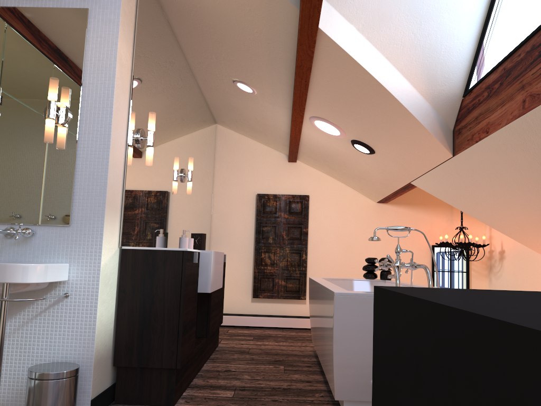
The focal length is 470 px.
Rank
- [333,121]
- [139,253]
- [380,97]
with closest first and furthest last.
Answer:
[139,253]
[380,97]
[333,121]

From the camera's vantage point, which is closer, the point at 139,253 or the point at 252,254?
the point at 139,253

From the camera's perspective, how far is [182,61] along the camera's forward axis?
391 cm

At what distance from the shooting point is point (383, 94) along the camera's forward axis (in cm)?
295

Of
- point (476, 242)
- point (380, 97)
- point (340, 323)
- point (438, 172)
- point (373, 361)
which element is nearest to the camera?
point (373, 361)

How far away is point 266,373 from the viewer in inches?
132

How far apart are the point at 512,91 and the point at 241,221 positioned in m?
3.81

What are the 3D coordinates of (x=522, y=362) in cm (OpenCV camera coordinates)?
(14, 8, 26)

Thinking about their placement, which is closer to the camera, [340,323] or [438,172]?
[340,323]

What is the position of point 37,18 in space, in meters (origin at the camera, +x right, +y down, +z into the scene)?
(-1.24, -1.08, 2.49)

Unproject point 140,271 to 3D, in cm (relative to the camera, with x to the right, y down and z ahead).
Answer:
(-71, 28, 257)

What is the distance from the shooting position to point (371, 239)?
2582 millimetres

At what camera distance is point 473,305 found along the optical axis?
381mm

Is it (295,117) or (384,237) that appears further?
(384,237)

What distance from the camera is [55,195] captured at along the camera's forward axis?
2353 millimetres

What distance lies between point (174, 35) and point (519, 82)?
2.49 m

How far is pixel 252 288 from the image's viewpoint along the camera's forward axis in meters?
5.75

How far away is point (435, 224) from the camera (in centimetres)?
576

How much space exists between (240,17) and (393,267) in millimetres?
1790

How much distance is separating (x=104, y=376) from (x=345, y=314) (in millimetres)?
1301

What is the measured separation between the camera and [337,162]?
506 centimetres

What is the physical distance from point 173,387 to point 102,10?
6.78 ft

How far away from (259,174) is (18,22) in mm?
3630
